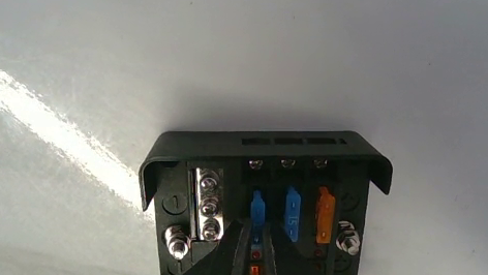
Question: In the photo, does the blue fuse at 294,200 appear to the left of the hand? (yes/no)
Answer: no

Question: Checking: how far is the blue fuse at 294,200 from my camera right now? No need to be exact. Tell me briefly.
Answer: About 141 millimetres.

